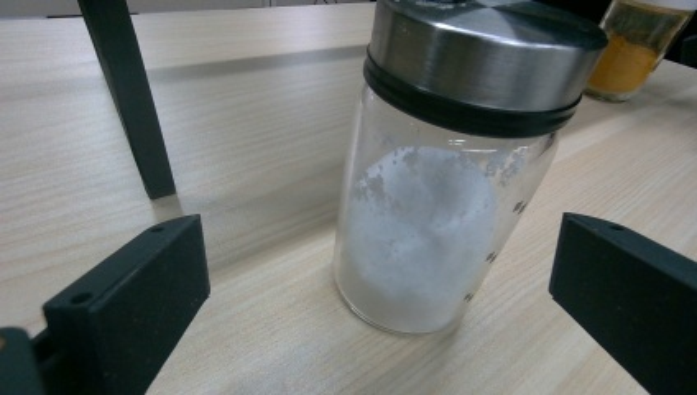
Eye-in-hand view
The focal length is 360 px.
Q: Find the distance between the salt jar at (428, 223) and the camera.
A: 10.7 centimetres.
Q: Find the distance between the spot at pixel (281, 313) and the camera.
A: 14.9 centimetres.
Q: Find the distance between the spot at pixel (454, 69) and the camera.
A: 8.2 centimetres.
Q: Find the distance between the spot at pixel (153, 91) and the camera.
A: 28.6 centimetres.
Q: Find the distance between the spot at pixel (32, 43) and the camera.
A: 33.2 centimetres.
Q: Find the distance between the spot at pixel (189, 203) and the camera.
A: 19.3 centimetres.
